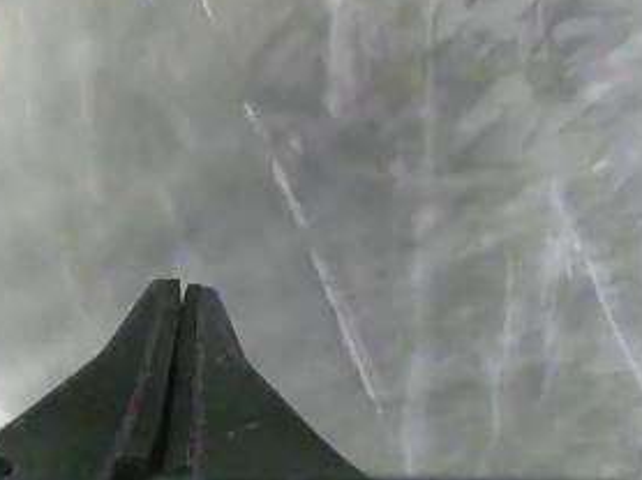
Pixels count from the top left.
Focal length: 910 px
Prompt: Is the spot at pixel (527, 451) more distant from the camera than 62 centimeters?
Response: no

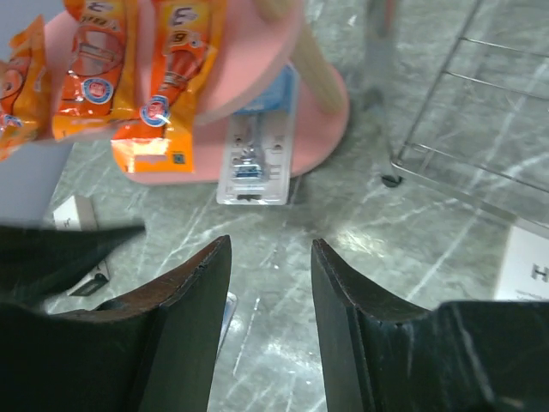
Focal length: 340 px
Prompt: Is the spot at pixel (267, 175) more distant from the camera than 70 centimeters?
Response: no

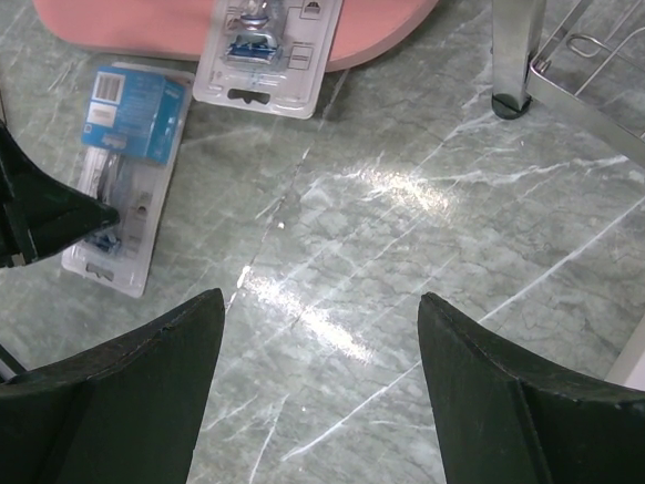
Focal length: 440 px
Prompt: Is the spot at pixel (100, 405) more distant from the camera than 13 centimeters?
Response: no

